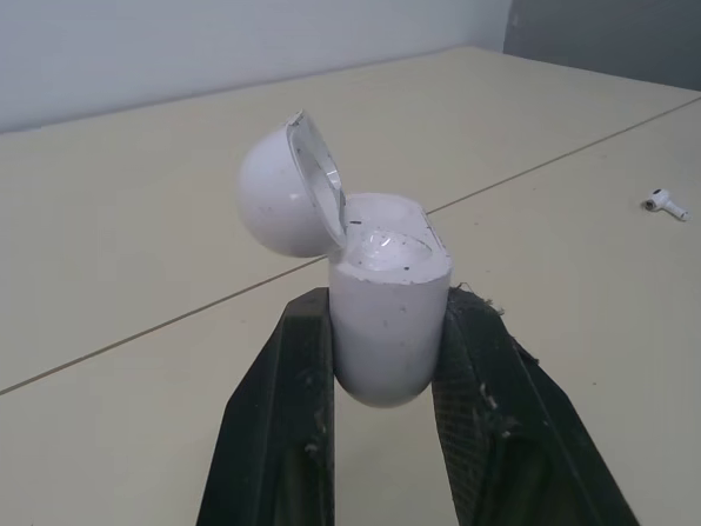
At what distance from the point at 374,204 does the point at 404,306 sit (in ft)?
0.068

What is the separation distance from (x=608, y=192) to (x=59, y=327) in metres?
0.385

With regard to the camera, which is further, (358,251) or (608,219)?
(608,219)

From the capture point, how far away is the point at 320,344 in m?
0.071

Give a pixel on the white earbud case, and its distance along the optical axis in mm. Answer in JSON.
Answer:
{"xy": [389, 300], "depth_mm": 71}

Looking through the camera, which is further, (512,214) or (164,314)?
(512,214)

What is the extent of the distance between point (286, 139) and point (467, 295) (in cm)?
4.2

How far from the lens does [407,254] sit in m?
0.074

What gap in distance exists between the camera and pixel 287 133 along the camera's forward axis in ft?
0.233

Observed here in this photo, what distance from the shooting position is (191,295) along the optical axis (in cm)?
25.8

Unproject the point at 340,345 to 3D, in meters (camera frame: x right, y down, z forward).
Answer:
(-0.002, 0.014, 0.080)

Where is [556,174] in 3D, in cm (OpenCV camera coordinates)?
(17.2, -7.4, 38.8)

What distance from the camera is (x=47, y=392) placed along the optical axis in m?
0.204

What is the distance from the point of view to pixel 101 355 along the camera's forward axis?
22.2 cm

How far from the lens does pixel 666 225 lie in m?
0.322

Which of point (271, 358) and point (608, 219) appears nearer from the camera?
point (271, 358)

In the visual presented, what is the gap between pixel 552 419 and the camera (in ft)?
0.209

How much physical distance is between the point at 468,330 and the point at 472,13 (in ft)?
2.996
